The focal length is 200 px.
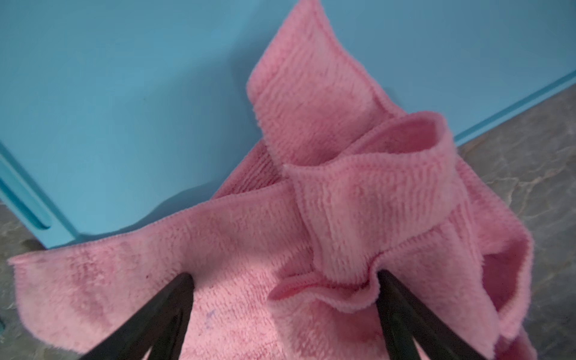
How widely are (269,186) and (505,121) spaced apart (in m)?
0.120

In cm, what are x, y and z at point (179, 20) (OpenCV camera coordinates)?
(-4.3, -6.0, 8.3)

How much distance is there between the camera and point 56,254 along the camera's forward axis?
0.100m

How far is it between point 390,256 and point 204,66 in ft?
0.365

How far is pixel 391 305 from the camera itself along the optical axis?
8.1 cm

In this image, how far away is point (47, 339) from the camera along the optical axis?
101 millimetres

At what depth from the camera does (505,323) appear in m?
0.095

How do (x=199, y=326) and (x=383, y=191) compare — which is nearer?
(x=383, y=191)

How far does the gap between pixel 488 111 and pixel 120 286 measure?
193 mm

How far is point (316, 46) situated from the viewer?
0.076 m

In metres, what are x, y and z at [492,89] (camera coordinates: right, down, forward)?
(0.097, -0.038, 0.094)

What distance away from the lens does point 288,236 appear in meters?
0.091

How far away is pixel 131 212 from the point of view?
10.1cm

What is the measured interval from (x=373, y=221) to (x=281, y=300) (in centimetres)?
5.3

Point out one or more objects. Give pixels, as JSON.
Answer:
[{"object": "pink cloth", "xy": [343, 202]}]

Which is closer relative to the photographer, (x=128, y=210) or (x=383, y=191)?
(x=383, y=191)

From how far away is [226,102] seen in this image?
9.1 centimetres
